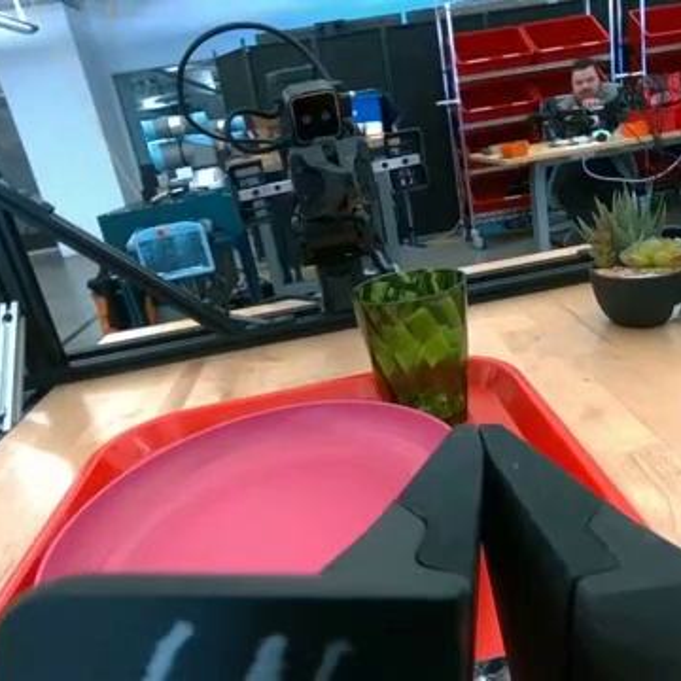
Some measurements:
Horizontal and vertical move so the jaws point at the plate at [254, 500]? 4.7 in left, 7.3 in down
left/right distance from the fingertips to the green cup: 0.6 in left
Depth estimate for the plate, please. roughly 16.1 in
